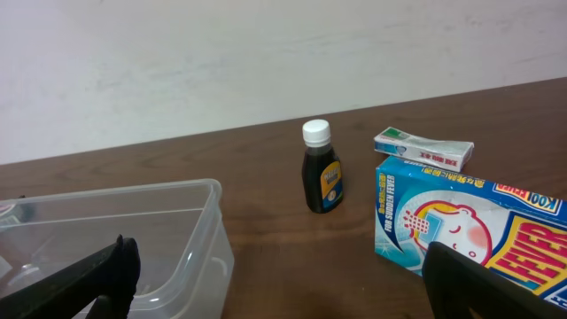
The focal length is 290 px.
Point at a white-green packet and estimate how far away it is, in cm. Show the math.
Location: (422, 148)
Edge pixels: (375, 140), (467, 157)
Apparent size = sqrt((467 - 375)^2 + (157 - 140)^2) = 94 px
Real size: about 12.0 cm
Depth = focal length * real size / apparent size = 290 * 12.0 / 94 = 37.0 cm
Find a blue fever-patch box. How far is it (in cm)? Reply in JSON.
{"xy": [469, 221], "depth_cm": 20.6}
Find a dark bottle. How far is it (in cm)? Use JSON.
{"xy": [321, 177], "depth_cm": 32.8}
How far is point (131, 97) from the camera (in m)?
0.61
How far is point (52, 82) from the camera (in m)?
0.60
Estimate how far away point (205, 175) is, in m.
0.49
